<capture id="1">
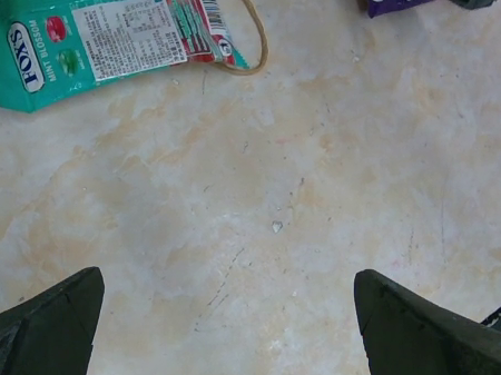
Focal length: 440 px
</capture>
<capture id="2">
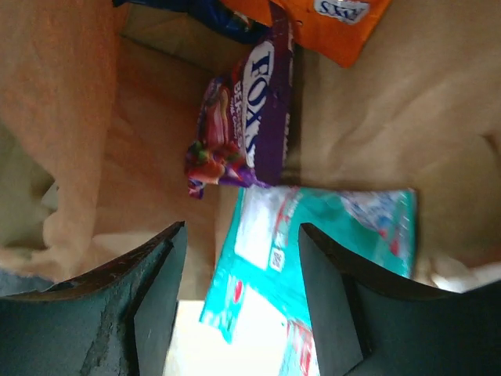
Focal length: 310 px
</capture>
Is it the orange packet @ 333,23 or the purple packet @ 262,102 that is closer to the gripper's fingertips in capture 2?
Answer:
The purple packet.
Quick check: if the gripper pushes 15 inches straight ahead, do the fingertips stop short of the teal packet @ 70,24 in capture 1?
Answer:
No.
